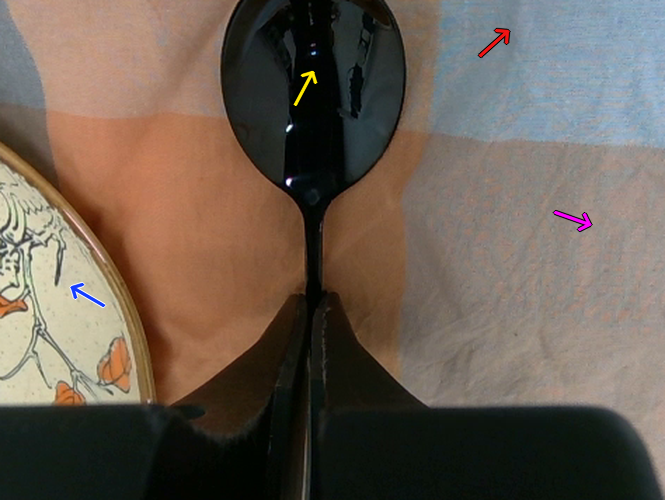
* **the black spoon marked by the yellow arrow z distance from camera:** 10.5 cm
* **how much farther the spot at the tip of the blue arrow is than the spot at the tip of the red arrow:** 6.0 cm
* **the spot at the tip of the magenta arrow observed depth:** 11.6 cm
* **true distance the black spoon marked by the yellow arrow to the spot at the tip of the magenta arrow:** 6.6 cm
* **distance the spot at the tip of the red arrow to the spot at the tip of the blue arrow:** 13.7 cm
